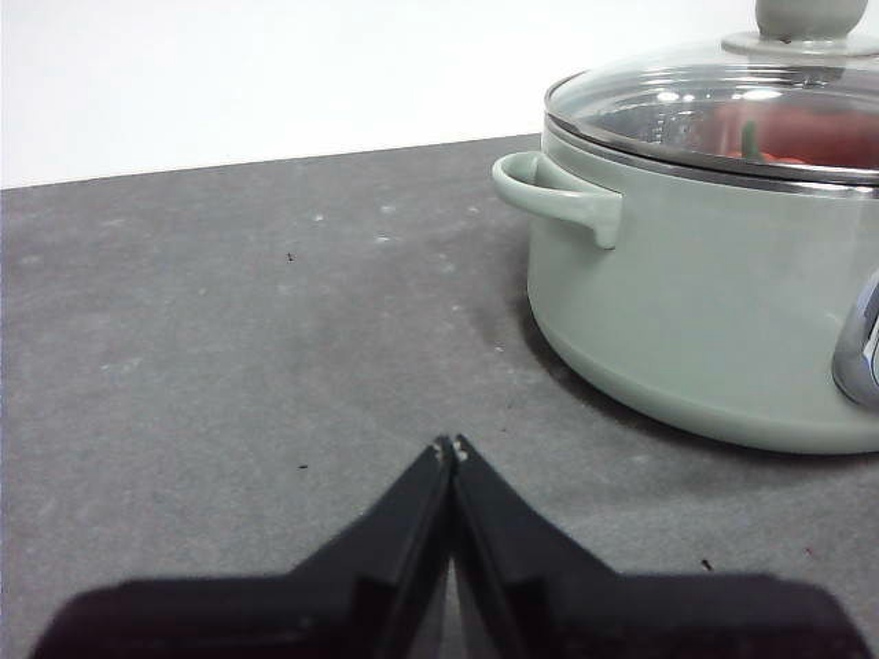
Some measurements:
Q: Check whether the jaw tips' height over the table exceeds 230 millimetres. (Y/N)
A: N
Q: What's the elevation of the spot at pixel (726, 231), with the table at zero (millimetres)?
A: About 115 millimetres
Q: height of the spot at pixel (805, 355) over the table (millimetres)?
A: About 70 millimetres
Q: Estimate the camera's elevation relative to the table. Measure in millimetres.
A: About 212 millimetres
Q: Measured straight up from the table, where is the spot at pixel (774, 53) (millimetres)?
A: About 164 millimetres
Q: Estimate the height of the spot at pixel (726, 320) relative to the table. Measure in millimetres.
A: About 79 millimetres
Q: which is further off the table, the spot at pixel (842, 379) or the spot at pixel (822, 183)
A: The spot at pixel (822, 183)
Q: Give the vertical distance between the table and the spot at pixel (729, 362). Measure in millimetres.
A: About 61 millimetres
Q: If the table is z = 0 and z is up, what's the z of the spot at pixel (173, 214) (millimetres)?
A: About 0 millimetres
